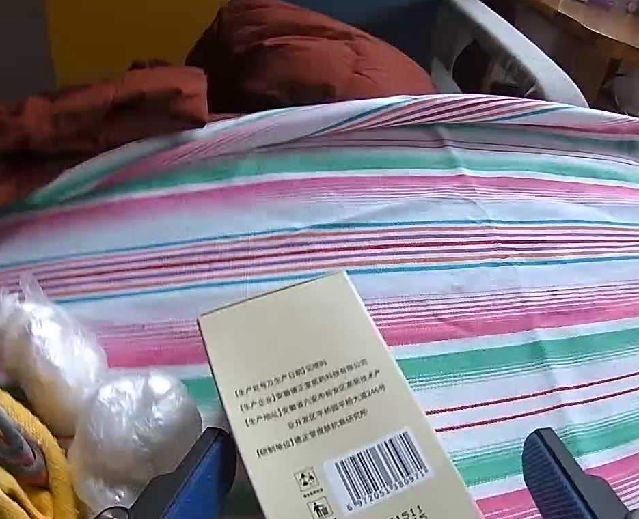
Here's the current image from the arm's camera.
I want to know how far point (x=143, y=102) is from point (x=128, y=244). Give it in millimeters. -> 101 millimeters
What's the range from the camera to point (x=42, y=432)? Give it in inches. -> 4.6 inches
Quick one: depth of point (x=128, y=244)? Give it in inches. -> 8.6 inches
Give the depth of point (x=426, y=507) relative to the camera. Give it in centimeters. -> 8.9 centimeters
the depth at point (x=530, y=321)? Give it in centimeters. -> 18.2 centimeters
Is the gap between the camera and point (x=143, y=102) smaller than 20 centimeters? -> no
